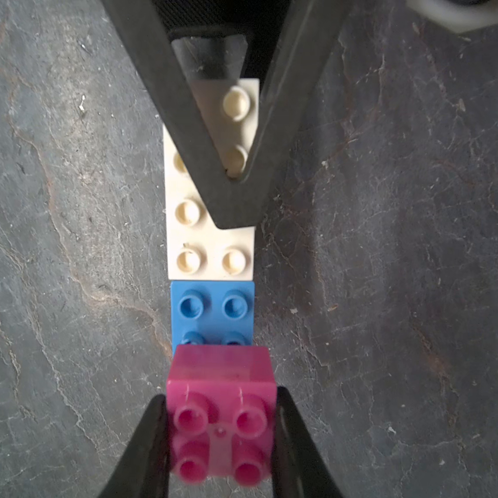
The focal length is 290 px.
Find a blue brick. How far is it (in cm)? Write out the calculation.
Pixel: (212, 306)
Endpoints: (171, 315), (253, 315)
Size in pixels = 253 - 171 = 82 px
Real size ≈ 2.8 cm
Distance = focal length × real size / size in pixels = 290 × 2.8 / 82 = 9.9 cm
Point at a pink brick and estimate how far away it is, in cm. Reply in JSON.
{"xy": [221, 378], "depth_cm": 7.9}
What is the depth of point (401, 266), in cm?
18.4
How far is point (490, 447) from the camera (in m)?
0.21
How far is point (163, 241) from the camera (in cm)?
18.4
